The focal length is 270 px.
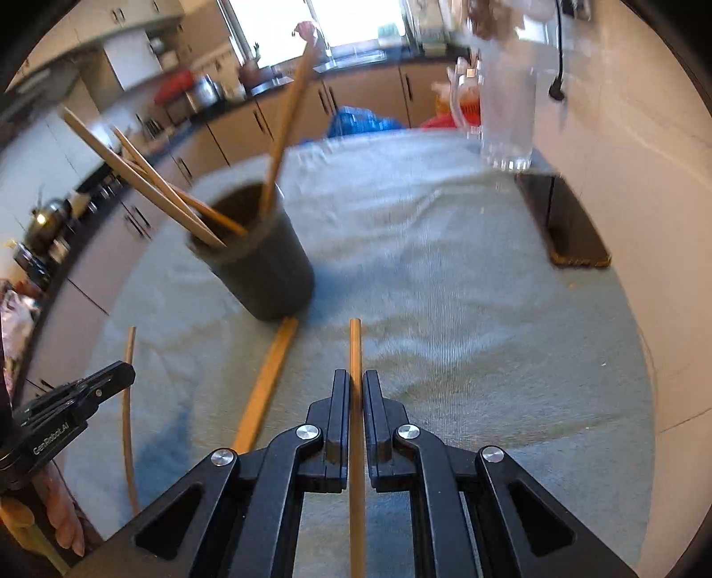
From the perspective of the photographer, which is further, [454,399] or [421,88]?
[421,88]

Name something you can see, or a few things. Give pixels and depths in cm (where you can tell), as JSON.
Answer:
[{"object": "single stick", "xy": [126, 400]}, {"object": "utensil holder", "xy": [272, 275], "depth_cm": 20.0}, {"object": "dark phone", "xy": [570, 222], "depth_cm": 21.5}, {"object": "glass jug", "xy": [507, 115]}]

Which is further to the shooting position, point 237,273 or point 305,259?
point 305,259

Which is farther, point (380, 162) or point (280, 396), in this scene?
point (380, 162)

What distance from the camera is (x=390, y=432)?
77mm

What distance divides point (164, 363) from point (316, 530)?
230 mm

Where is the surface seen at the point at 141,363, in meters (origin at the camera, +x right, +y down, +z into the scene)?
(-0.256, 0.068, 0.256)

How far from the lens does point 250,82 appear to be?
45.61 inches

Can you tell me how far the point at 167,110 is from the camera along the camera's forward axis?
1.010m

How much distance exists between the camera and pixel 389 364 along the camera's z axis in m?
0.196

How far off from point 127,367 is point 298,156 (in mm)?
438

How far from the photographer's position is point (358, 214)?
0.300 meters

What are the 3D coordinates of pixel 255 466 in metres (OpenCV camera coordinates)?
(-0.027, 0.044, 0.063)

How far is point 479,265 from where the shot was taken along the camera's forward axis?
0.225 m

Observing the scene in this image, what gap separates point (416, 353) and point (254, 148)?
1.582m

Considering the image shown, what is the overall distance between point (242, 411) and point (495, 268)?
0.250 metres

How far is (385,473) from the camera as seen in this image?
63mm

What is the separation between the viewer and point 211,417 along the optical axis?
201mm
